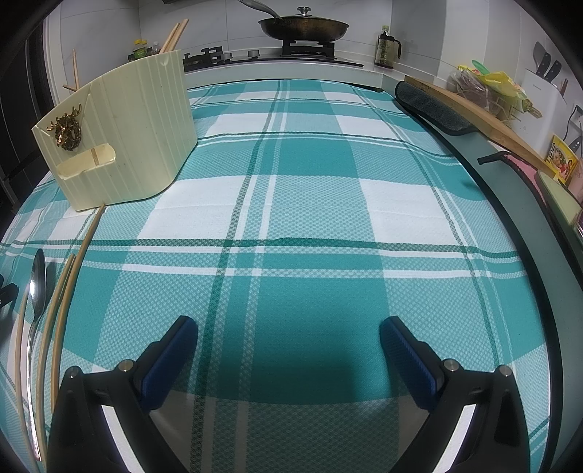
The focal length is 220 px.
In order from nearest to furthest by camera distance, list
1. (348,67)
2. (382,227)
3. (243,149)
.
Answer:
1. (382,227)
2. (243,149)
3. (348,67)

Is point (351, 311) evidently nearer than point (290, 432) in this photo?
No

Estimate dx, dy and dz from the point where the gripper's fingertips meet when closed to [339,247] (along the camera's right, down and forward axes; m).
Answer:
(0.031, -0.039, 0.009)

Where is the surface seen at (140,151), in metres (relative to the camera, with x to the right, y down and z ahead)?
(-0.118, -0.081, 0.138)

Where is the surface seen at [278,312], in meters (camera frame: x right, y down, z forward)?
(-0.005, 0.032, 0.114)

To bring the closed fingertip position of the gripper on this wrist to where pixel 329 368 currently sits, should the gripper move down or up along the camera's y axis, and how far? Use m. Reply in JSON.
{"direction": "down", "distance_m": 0.020}

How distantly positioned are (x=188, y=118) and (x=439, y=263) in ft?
0.894

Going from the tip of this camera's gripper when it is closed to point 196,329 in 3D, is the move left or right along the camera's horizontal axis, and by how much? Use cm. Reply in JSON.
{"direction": "left", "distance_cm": 4.8}

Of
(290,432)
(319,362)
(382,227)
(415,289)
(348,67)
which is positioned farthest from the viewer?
(348,67)

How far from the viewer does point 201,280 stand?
0.125 meters

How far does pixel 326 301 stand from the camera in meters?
0.117

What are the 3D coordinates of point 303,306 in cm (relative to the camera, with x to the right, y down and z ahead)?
(0.8, 2.9, 11.6)

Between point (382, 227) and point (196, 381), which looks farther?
point (382, 227)

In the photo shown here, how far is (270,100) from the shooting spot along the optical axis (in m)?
0.333

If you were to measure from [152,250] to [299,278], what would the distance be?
10.4 cm

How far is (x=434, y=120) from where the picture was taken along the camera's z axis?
25.2cm

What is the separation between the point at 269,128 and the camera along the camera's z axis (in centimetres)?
24.9

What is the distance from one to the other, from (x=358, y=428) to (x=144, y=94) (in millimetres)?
248

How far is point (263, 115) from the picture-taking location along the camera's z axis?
28.1cm

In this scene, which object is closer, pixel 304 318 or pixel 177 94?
pixel 304 318

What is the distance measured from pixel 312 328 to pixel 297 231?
65 millimetres

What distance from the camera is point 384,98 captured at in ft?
1.299

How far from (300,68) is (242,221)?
1.696ft

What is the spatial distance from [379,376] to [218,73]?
2.167ft

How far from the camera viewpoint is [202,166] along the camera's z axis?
0.199 metres

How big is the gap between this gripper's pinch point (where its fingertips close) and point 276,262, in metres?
0.031

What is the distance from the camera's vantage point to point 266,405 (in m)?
0.085
